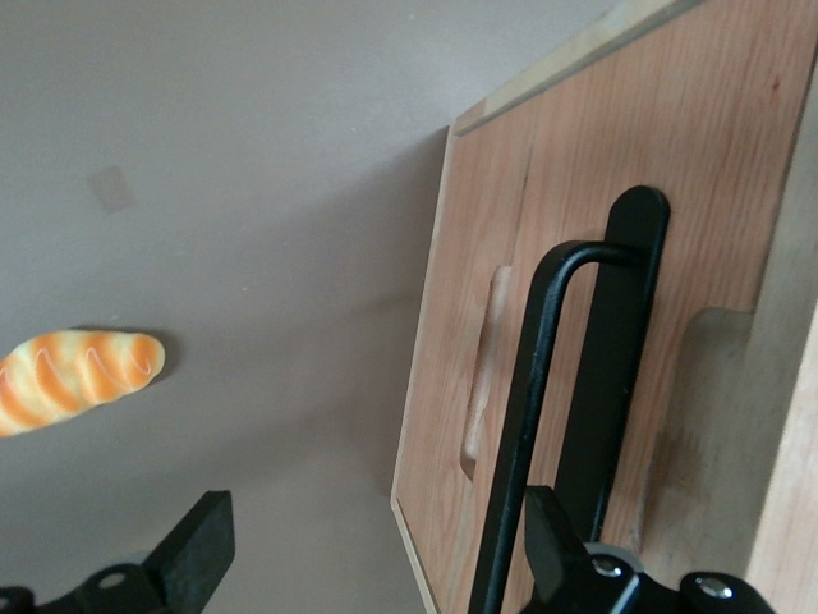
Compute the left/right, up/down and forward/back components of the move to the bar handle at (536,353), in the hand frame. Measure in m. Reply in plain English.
0.057 m right, 0.035 m up and 0.022 m forward from the fingertips.

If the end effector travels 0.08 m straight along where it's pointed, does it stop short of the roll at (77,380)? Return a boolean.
True

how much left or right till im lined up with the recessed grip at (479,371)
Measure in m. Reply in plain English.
0.052 m right to line up with the recessed grip at (479,371).

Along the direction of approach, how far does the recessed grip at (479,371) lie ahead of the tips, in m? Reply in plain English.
Around 0.124 m to go.

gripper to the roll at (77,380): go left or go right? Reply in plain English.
Easy: left.

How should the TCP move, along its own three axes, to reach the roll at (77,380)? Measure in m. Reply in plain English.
Measured from the fingertips in the end effector's frame, the roll at (77,380) lies 0.219 m left, 0.023 m down and 0.177 m forward.

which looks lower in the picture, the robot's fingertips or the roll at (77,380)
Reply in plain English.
The robot's fingertips are lower in the picture.

